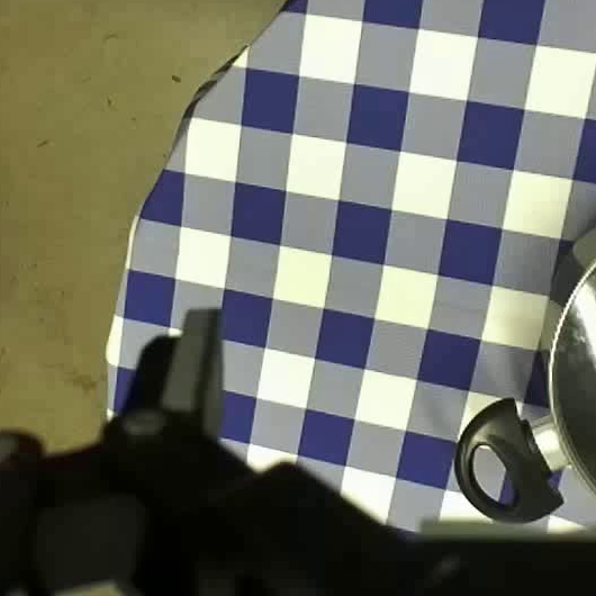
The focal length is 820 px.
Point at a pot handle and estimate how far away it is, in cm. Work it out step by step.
Position in the image: (496, 430)
Edge pixels: (464, 492), (538, 448)
Size in pixels = sqrt((538 - 464)^2 + (492 - 448)^2) = 86 px
True size ≈ 5.7 cm
Depth = focal length * true size / size in pixels = 820 * 5.7 / 86 = 54.3 cm
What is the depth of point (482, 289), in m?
0.62
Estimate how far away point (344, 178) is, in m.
0.63
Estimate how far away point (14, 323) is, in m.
1.65
